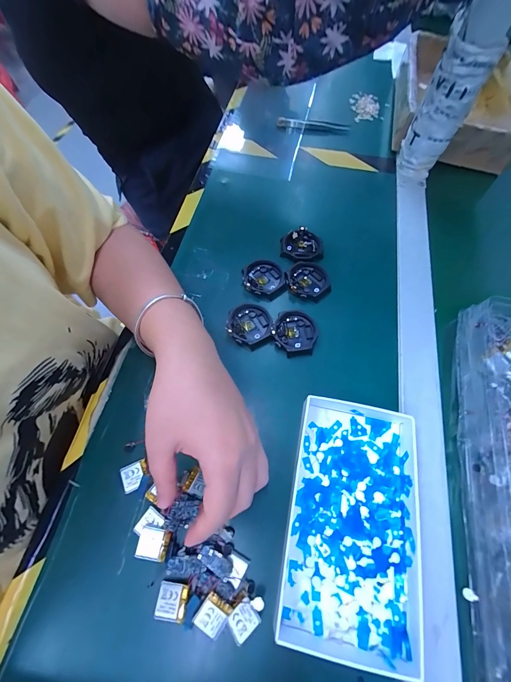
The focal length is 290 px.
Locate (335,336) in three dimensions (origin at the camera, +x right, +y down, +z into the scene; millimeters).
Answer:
(181, -11, 649)

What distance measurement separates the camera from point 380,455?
0.885 feet

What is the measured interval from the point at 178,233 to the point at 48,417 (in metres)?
0.267

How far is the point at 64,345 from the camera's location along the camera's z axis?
0.763ft

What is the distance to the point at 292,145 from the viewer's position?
53.0cm

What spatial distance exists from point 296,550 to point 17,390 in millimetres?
244

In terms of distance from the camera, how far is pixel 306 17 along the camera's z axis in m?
0.276

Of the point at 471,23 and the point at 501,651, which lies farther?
the point at 471,23

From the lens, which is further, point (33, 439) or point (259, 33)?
point (259, 33)

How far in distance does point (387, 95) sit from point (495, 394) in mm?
596

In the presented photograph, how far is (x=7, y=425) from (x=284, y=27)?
441 millimetres

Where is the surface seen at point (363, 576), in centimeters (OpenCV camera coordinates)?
(8.5, 18.4, 22.6)

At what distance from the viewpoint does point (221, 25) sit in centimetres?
30.3

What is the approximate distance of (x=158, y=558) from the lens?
22.7 cm

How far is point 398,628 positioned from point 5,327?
1.134 feet

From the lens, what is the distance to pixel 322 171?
47.6 centimetres

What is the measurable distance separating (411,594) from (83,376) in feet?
1.068

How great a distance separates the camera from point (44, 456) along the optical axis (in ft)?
0.812

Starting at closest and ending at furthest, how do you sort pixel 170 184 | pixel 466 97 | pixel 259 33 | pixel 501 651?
1. pixel 501 651
2. pixel 259 33
3. pixel 466 97
4. pixel 170 184

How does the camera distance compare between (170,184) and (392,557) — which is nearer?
(392,557)

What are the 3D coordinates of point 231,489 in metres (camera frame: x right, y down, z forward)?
(-0.015, 0.096, 0.187)

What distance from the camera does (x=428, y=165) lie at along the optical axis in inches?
16.73

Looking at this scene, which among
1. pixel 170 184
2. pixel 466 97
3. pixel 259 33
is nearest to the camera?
pixel 259 33
